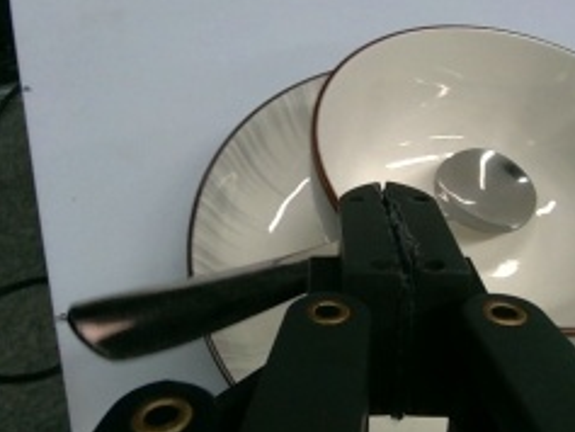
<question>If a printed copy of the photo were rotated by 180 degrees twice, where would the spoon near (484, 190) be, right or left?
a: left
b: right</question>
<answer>b</answer>
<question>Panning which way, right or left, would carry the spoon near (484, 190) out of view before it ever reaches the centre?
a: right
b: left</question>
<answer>b</answer>
